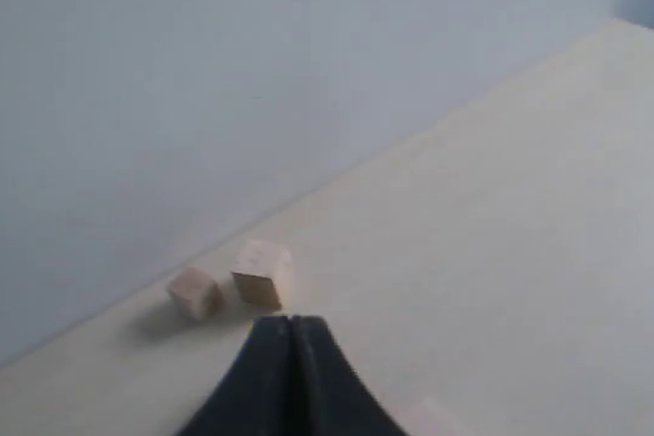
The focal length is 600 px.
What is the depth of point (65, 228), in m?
0.628
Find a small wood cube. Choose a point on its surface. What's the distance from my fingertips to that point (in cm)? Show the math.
Where the fingertips would meet: pixel (297, 361), depth ≈ 12.0 cm
Small wood cube: pixel (262, 273), depth ≈ 64.1 cm
Forward = object depth − fingertip depth = 64.1 − 12.0 = 52.1 cm
Right of the fingertips ≈ -3.0 cm
Down from the fingertips ≈ 4.6 cm
Total distance = √(forward² + right² + down²) = √(52.1² + (-3.0)² + 4.6²) = 52.4 cm
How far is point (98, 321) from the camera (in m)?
0.698
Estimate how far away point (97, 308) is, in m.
0.704
